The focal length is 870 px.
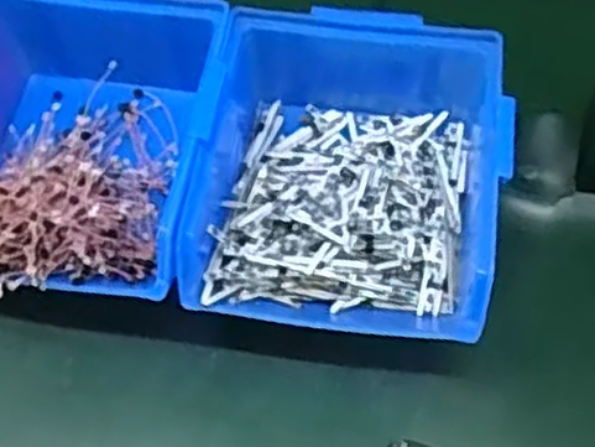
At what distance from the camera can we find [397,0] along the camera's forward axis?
1.608 feet

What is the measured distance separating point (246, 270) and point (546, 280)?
13.4cm

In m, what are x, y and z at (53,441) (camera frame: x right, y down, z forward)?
(-0.100, 0.089, 0.360)

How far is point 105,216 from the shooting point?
377 millimetres

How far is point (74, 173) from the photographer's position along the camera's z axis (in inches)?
14.82

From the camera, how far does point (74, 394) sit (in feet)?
1.210

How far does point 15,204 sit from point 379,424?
0.574 ft

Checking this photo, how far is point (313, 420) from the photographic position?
36.0 centimetres

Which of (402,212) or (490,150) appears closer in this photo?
(490,150)

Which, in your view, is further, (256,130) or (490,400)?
(256,130)

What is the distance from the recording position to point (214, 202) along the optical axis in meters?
0.381

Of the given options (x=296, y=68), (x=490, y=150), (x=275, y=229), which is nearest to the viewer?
(x=490, y=150)

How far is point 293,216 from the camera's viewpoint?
392mm

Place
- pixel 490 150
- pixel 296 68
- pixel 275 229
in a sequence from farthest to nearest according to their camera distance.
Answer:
pixel 296 68 > pixel 275 229 > pixel 490 150

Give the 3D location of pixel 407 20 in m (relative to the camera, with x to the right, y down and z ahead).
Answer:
(0.048, -0.089, 0.380)

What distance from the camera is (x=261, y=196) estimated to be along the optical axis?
1.303ft

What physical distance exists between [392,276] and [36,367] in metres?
0.158

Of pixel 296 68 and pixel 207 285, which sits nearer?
pixel 207 285

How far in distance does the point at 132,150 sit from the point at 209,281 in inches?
3.79

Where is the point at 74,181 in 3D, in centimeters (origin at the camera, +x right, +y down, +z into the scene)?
(-9.4, -1.8, 37.5)

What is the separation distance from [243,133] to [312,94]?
4.2cm

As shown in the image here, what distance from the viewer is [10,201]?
364 millimetres

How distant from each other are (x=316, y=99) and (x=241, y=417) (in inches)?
6.36
